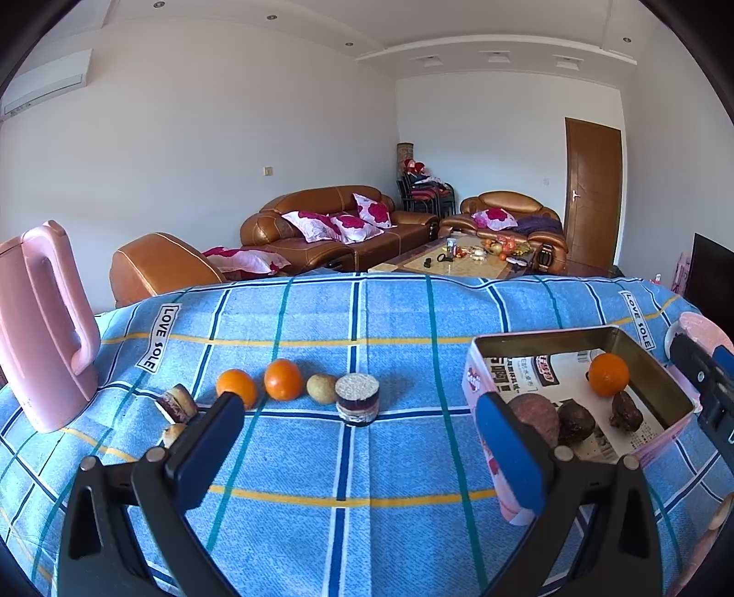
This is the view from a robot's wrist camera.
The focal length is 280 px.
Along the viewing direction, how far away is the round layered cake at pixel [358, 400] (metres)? roughly 0.193 metres
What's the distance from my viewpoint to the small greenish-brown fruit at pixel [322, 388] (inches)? roughly 8.6 inches
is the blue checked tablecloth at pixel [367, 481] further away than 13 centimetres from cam yes
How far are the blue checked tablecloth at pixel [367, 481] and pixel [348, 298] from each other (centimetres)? roughly 18.6 centimetres
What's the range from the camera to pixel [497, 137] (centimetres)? roughly 304.0 centimetres
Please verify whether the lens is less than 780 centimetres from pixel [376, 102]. yes
